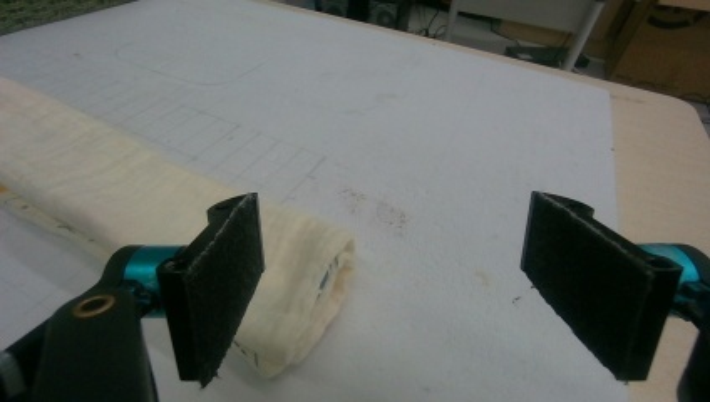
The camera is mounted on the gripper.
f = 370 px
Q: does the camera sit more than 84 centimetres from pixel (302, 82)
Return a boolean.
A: False
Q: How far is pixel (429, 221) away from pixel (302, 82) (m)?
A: Approximately 0.198 metres.
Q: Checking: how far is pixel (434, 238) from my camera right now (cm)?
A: Approximately 21.6 centimetres.
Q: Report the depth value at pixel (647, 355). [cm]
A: Approximately 6.7 centimetres.
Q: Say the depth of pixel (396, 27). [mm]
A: Approximately 1708 millimetres.
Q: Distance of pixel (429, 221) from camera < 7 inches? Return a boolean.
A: False
